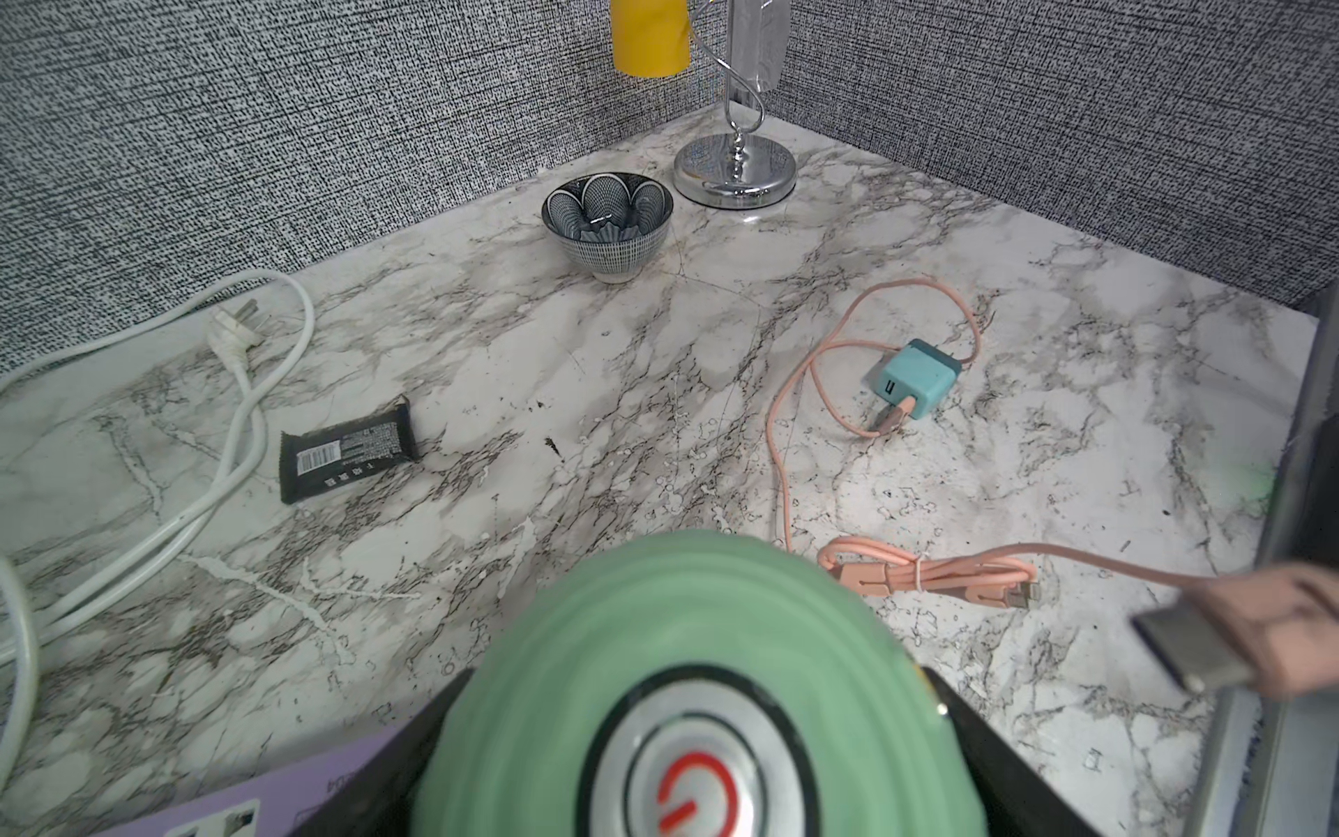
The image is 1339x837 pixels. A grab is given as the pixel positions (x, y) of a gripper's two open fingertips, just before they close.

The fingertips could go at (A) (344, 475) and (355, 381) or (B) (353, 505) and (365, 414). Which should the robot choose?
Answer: B

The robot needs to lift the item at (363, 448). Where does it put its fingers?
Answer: [[316, 522], [324, 418]]

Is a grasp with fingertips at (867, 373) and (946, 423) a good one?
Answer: Yes

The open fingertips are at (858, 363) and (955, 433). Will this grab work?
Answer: Yes

